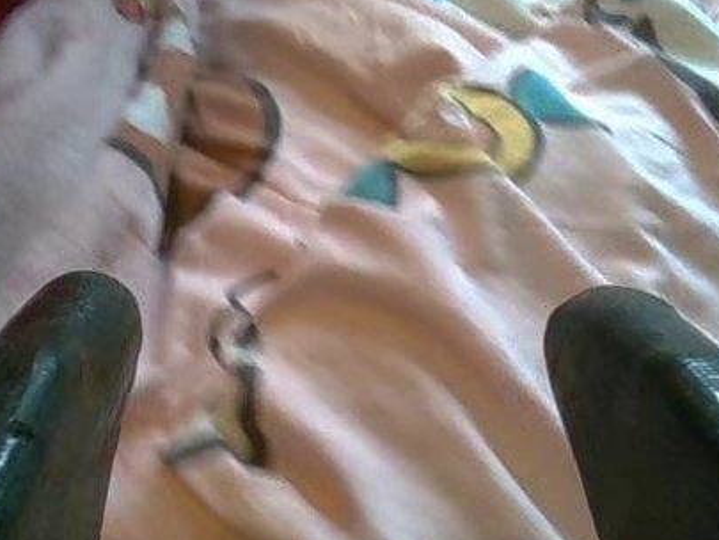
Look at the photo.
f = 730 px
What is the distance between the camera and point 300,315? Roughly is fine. It's 10 in away.
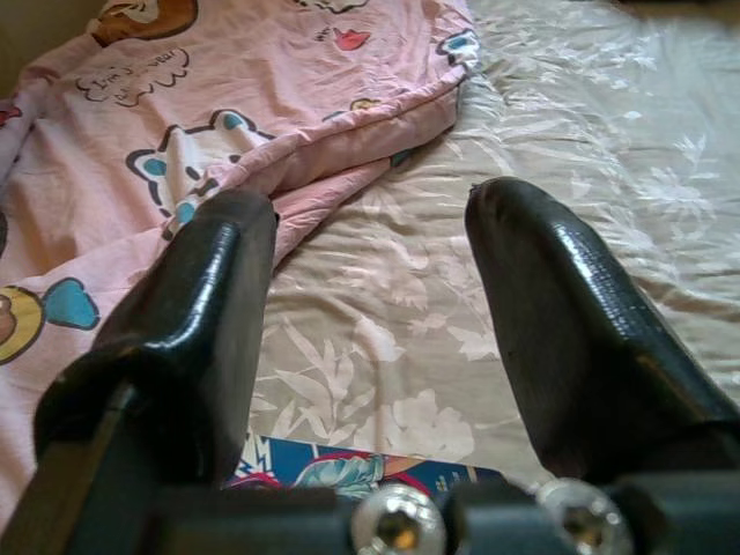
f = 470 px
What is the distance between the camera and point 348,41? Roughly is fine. It's 28 in away.
